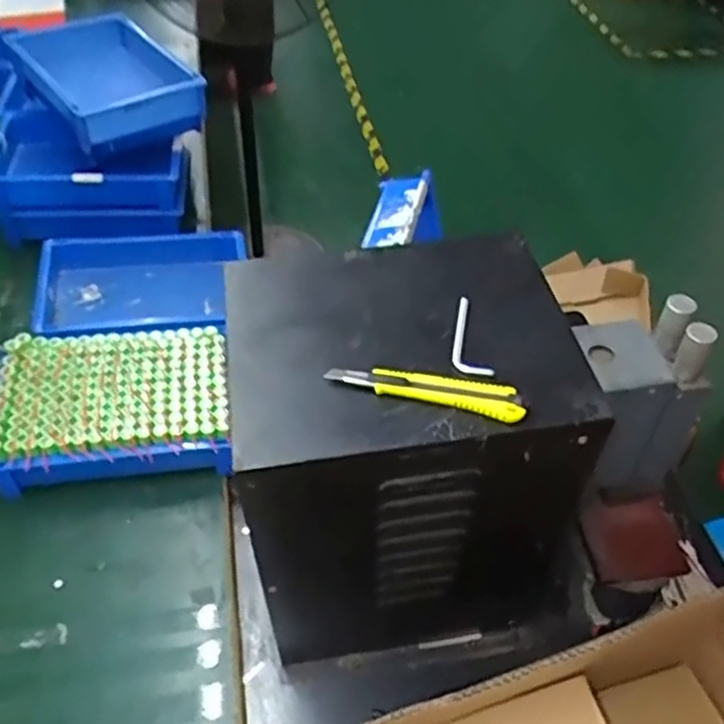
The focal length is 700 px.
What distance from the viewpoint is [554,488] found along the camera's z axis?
56.6cm

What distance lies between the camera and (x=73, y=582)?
77.6 cm

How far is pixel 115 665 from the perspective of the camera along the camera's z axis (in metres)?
0.73

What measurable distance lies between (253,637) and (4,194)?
0.76m

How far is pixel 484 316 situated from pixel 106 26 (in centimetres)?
97.4

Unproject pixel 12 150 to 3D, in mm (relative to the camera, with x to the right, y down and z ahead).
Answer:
(-607, -367, 1207)

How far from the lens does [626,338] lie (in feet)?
1.86

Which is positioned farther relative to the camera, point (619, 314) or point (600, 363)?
point (619, 314)

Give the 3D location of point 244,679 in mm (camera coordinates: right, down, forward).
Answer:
(-125, 339, 741)

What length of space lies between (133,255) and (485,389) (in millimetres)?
792

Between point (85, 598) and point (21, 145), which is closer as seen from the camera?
point (85, 598)

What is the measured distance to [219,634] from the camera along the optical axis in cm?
75.2

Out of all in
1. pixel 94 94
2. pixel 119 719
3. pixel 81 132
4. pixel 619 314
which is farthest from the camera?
pixel 619 314

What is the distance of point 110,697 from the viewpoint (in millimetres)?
707

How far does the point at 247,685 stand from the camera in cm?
73.8

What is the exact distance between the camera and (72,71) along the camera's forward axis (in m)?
1.20

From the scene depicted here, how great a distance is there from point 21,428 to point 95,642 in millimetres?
258

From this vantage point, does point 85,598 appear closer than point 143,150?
Yes

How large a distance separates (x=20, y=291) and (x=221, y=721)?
720mm

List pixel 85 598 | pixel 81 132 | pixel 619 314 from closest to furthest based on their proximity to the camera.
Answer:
pixel 85 598
pixel 81 132
pixel 619 314

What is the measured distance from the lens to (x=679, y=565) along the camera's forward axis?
735mm

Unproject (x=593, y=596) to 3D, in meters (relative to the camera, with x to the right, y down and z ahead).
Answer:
(0.264, 0.268, 0.793)

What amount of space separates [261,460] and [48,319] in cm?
66.2
